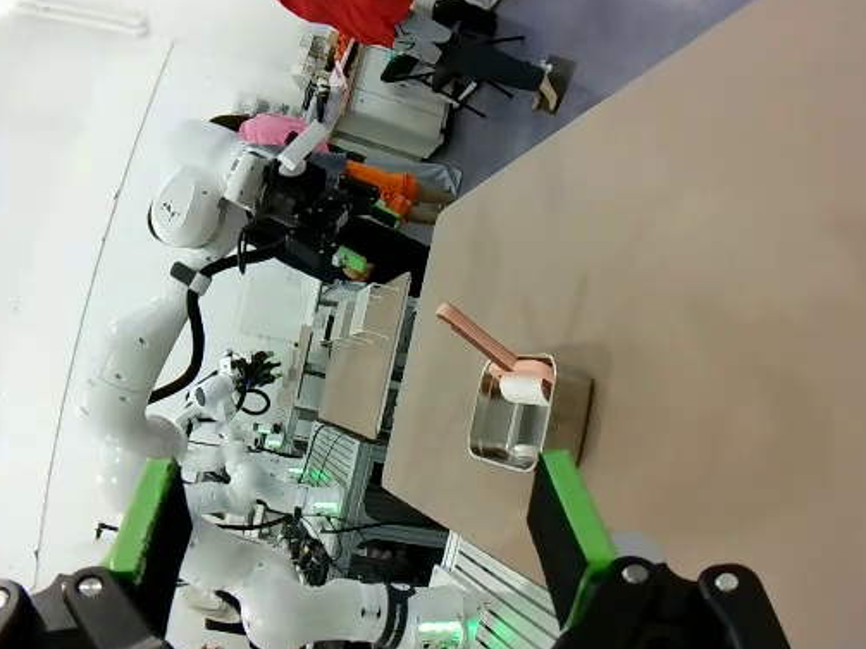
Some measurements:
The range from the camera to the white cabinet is 160.8 inches.
